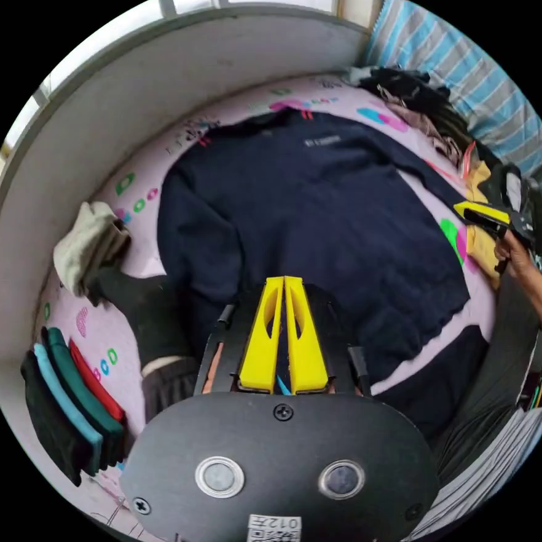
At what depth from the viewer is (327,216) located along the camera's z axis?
407 millimetres

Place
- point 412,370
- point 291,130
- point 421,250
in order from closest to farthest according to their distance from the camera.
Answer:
point 412,370
point 421,250
point 291,130

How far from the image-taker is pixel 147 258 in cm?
42.4

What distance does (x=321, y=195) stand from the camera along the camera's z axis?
42.6cm

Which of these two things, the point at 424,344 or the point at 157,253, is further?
the point at 157,253

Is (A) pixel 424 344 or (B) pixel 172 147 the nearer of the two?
(A) pixel 424 344

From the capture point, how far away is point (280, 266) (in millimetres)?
384

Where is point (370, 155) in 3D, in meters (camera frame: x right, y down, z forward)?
(0.325, -0.395, 0.447)

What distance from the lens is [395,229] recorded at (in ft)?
1.262

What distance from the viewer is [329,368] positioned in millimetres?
63

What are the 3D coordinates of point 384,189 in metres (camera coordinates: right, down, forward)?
(0.337, -0.252, 0.422)

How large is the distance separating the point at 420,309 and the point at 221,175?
25.79 inches

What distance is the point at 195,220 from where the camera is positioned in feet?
1.397

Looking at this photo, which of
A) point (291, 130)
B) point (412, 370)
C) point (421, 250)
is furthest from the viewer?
point (291, 130)

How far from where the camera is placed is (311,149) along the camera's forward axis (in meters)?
0.474

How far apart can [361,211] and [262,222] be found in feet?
0.860

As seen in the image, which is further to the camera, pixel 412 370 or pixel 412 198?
pixel 412 198

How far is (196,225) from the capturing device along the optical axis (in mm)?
423

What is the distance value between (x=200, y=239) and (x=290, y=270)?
0.787 feet

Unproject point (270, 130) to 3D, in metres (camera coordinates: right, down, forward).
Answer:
(-0.009, -0.516, 0.517)

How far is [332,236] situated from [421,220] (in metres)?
0.316

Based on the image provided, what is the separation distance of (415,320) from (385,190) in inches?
14.84

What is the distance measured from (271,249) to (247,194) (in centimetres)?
17.5
